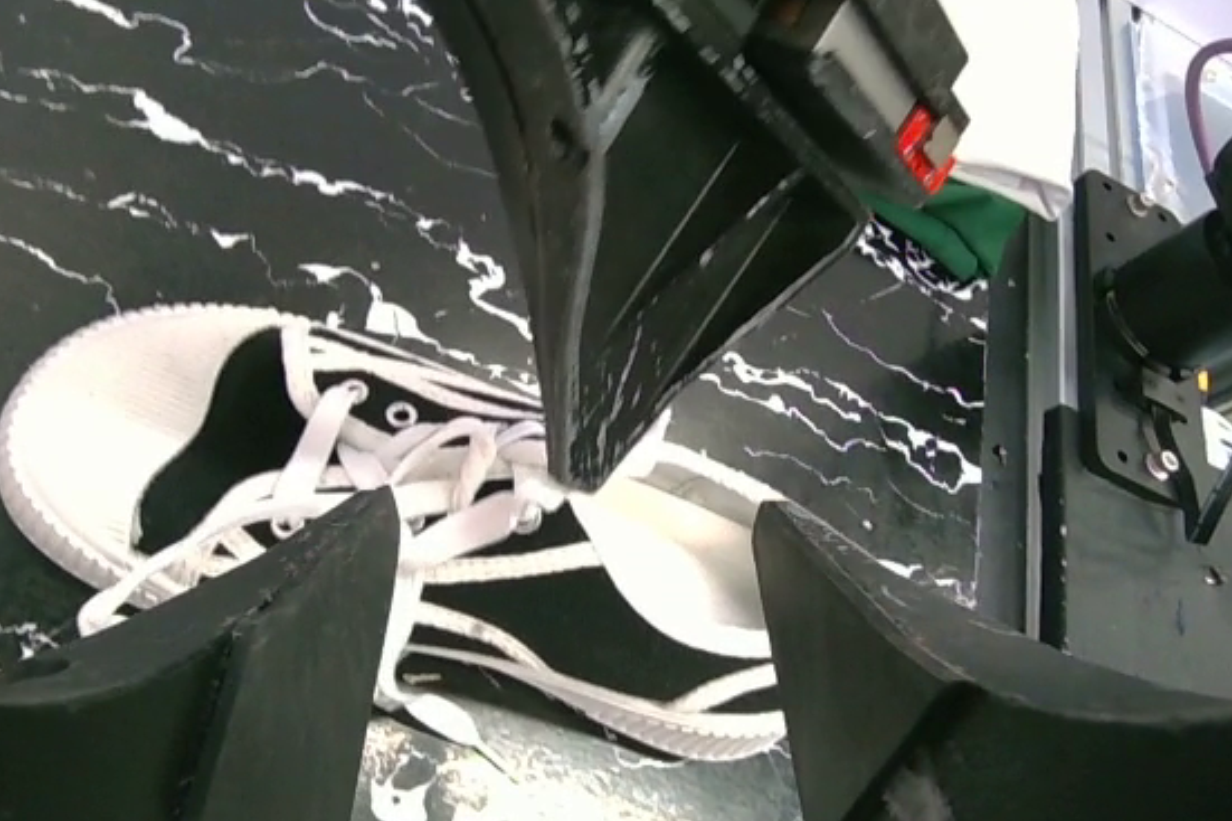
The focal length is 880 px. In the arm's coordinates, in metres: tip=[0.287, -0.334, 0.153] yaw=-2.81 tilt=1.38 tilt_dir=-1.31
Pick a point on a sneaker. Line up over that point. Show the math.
Sneaker: pixel (175, 439)
Spot straight below the gripper: (476, 636)
Error right in the image ≈ -0.082 m
Error up in the image ≈ 0.048 m
Image right, in the arm's axes = (cos(yaw), sin(yaw)) = (cos(-2.81), sin(-2.81)) = (-0.946, -0.326)
Image up, in the arm's axes = (-sin(yaw), cos(yaw)) = (0.326, -0.946)
Move = error right × image right + error up × image up = -0.082 × (-0.946, -0.326) + 0.048 × (0.326, -0.946) = (0.093, -0.019) m
Target = tip + move = (0.287, -0.334) + (0.093, -0.019) = (0.380, -0.353) m
Distance to move = √(0.093² + (-0.019)²) = 0.095 m
Lined up already (within 0.02 m)? 0.095 ≥ 0.02, so no
